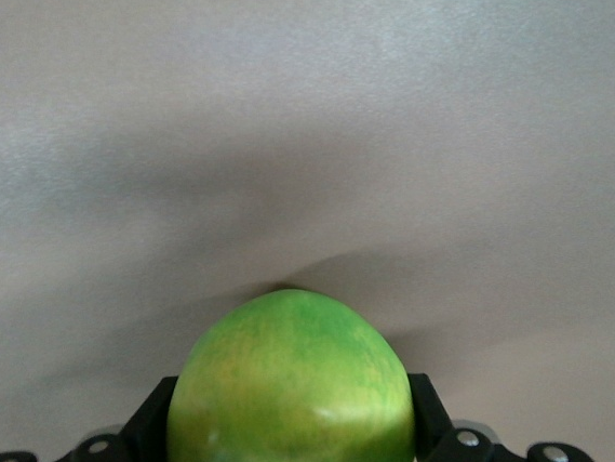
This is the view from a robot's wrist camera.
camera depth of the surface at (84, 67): 0.15m.
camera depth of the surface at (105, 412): 0.19m.
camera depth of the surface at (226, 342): 0.12m.
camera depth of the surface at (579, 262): 0.17m.
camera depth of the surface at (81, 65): 0.15m.
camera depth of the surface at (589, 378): 0.18m.
